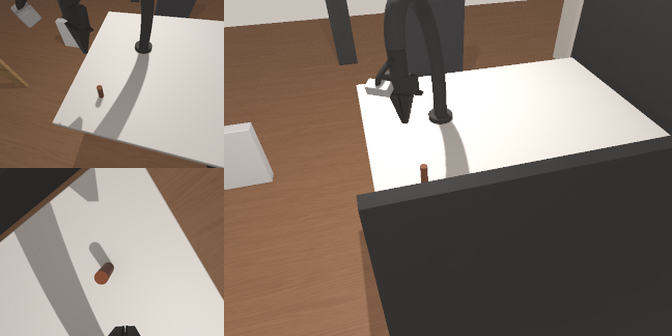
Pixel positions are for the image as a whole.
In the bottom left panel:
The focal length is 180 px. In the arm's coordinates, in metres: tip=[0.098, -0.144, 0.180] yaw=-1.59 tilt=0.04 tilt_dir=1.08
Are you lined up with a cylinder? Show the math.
Cylinder: pixel (104, 273)
Where the gripper would land: (133, 270)
Error right in the picture ~ -0.043 m
Error up in the picture ~ 0.014 m
Picture right, in the arm's axes = (cos(yaw), sin(yaw)) = (cos(-1.59), sin(-1.59)) = (-0.019, -1.000)
Picture up, in the arm's axes = (-sin(yaw), cos(yaw)) = (1.000, -0.019)
Move = error right * picture right + error up * picture up = -0.043 * (-0.019, -1.000) + 0.014 * (1.000, -0.019) = (0.015, 0.043) m
Target = tip + move = (0.098, -0.144) + (0.015, 0.043) = (0.113, -0.101) m
Length of the move = sqrt(0.015**2 + 0.043**2) = 0.046 m
Lined up (within 0.02 m)? 0.046 >= 0.02, so no
